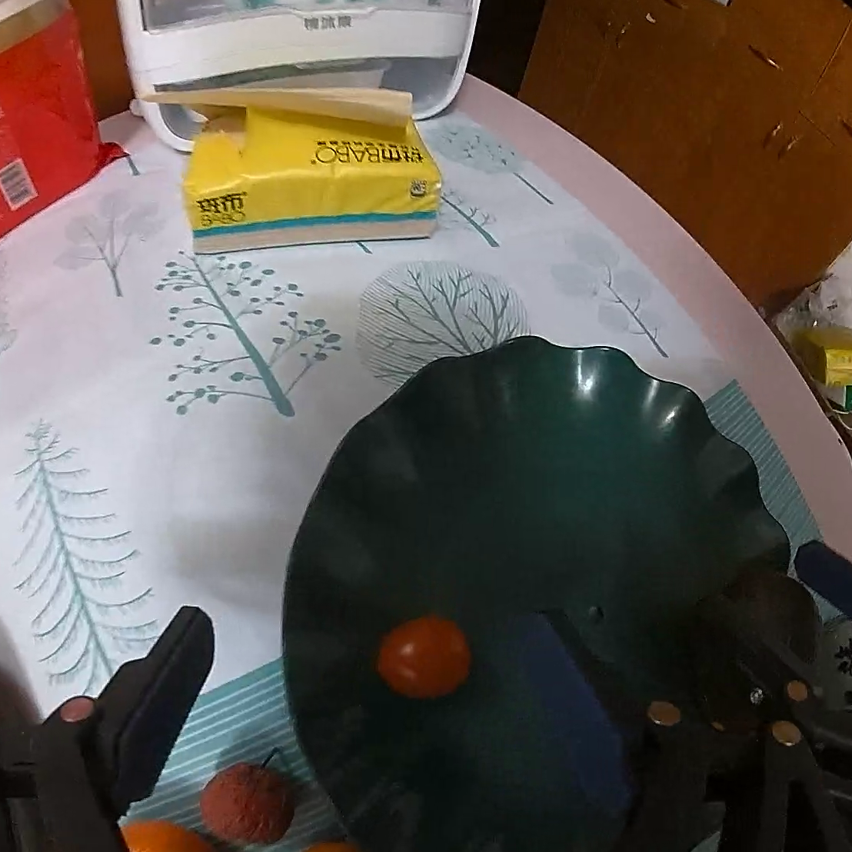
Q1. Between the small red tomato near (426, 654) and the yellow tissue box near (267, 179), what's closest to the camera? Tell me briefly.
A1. Pretty sure it's the small red tomato.

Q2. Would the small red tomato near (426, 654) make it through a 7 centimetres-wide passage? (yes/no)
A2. yes

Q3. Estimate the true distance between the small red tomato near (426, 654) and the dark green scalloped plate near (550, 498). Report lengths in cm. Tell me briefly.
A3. They're about 8.7 centimetres apart.

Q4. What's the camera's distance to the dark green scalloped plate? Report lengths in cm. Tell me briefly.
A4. It's about 18.6 centimetres away.

